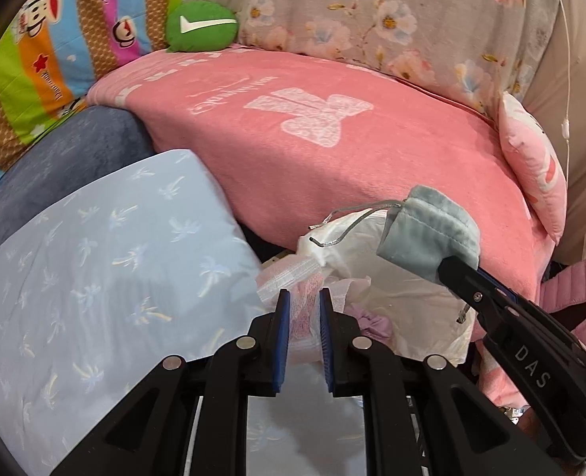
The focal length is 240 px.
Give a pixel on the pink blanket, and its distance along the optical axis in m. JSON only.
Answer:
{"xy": [341, 153], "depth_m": 0.372}

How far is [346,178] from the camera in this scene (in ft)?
1.172

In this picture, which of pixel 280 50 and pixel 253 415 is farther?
pixel 280 50

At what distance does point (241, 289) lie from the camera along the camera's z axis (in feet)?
0.875

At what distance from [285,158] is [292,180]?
0.040 m

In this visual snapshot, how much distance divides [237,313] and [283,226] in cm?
25.4

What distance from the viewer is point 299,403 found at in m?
0.197

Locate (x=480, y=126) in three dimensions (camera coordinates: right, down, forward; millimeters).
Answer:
(623, -373, 572)

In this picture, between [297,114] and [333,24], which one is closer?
[297,114]

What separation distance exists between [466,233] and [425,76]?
2.836 ft

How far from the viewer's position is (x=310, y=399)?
0.199 meters

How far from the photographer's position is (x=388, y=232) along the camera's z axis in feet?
0.457

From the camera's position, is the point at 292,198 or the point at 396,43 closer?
the point at 292,198

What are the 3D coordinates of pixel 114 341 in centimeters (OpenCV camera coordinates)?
(-20.6, 11.8, 20.5)

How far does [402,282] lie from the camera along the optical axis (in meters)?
0.403

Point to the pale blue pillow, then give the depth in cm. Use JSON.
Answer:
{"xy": [103, 276], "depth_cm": 24.8}

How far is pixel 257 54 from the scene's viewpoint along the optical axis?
2.496 feet

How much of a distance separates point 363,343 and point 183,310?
0.742 ft

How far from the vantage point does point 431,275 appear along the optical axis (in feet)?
0.448
